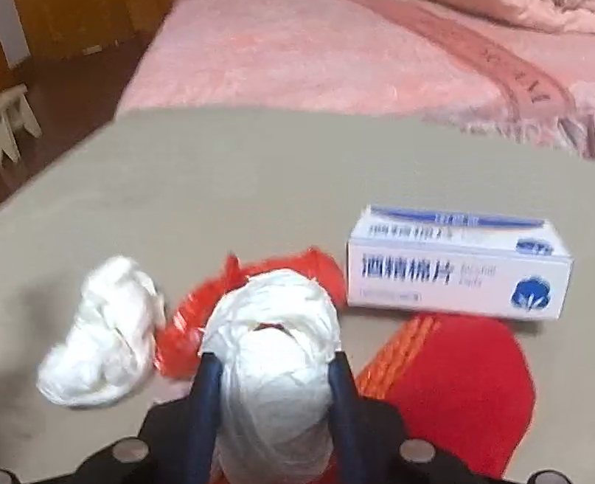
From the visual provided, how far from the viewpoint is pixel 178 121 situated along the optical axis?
44.0 centimetres

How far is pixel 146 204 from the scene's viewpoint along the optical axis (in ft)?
1.07

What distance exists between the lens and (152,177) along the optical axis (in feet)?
1.18

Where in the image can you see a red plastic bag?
(198, 320)

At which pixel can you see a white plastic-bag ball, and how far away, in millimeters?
[276,364], 112 millimeters

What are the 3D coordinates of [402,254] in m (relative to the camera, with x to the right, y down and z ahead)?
(0.047, 0.005, 0.197)

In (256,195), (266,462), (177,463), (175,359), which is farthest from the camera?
(256,195)

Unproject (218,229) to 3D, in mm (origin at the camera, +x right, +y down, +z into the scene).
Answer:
(-52, -8, 293)

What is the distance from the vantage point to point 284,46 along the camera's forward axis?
2.668 ft

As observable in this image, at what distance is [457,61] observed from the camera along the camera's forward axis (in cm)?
69.5

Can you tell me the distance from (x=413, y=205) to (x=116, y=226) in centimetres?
21.0

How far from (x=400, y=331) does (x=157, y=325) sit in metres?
0.12

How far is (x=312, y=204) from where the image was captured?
304 mm

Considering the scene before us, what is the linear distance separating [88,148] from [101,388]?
0.31m

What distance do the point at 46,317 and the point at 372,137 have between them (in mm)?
283

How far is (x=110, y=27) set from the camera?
3.15 meters

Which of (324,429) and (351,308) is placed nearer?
(324,429)

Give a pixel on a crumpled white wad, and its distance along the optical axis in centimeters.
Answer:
[106,342], 19.1 centimeters

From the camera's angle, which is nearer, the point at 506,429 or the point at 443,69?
the point at 506,429

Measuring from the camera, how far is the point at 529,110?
61.1 centimetres
